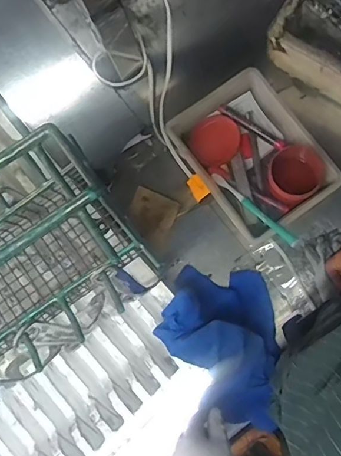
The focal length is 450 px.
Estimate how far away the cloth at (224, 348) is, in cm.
64.7
